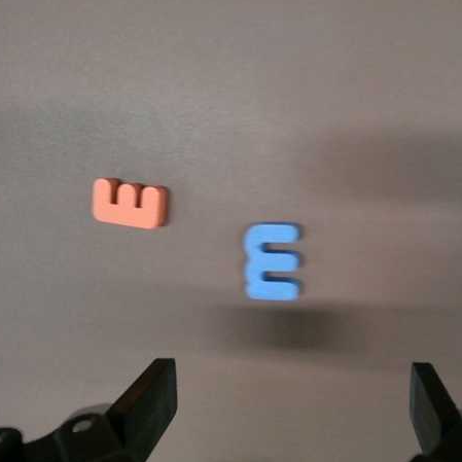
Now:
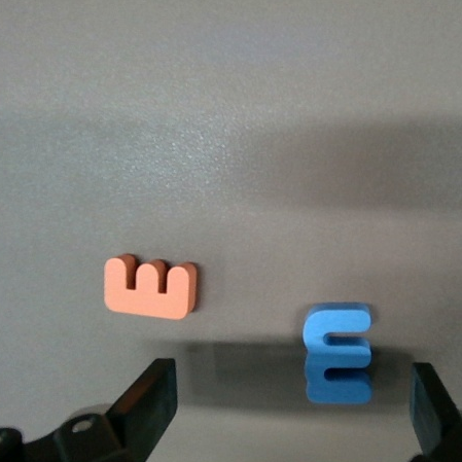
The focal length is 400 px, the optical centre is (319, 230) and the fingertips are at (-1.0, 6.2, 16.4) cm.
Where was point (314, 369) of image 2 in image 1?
[251, 271]
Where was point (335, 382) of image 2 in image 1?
[268, 282]
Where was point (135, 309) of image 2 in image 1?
[116, 219]
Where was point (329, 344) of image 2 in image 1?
[265, 252]
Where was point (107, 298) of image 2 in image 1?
[94, 210]
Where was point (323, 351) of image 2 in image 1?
[259, 257]
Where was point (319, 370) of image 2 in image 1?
[256, 273]
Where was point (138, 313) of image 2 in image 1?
[118, 223]
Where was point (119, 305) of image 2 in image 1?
[104, 216]
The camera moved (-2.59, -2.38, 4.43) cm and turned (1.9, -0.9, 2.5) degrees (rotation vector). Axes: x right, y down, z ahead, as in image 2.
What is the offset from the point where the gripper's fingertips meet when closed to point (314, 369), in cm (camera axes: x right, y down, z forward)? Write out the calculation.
In image 1: (251, 271)
Lens distortion: small
With the camera's turn undone = (251, 271) rotated by (-1.9, 0.9, -2.5) degrees = (259, 287)
Shift in y = 287 - 369 = -82 px
Pixels from centre = 287 - 230 = 57 px
Depth = (focal length * move down - pixels from centre * move ahead) / shift = (400 * (-2.38) - 57 * 4.43) / (-82) = (-952 - 252.51) / (-82) = -1204.51 / (-82) = 14.7 cm
Right of the camera = (x - centre x) * depth / focal length = (314 - 319) * 14.7 / 400 = -0.2 cm
Down from the camera = (y - centre y) * depth / focal length = (369 - 230) * 14.7 / 400 = 5.1 cm
From the fingertips = (right, down, depth) - fingertips = (-0.2, 5.1, 14.7) - (-1.0, 6.2, 16.4) = (0.8, -1.1, -1.7) cm
Between the fingers? maybe
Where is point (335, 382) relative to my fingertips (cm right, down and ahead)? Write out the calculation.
In image 1: (268, 282)
Lens distortion: small
With the camera's turn undone = (268, 282) rotated by (-1.9, 0.9, -2.5) degrees = (277, 297)
Shift in y = 297 - 382 = -85 px
Pixels from centre = 297 - 230 = 67 px
Depth = (focal length * move down - pixels from centre * move ahead) / shift = (400 * (-2.38) - 67 * 4.43) / (-85) = (-952 - 296.81) / (-85) = -1248.81 / (-85) = 14.7 cm
Right of the camera = (x - centre x) * depth / focal length = (335 - 319) * 14.7 / 400 = 0.6 cm
Down from the camera = (y - centre y) * depth / focal length = (382 - 230) * 14.7 / 400 = 5.6 cm
From the fingertips = (right, down, depth) - fingertips = (0.6, 5.6, 14.7) - (-1.0, 6.2, 16.4) = (1.6, -0.6, -1.7) cm
Between the fingers? yes
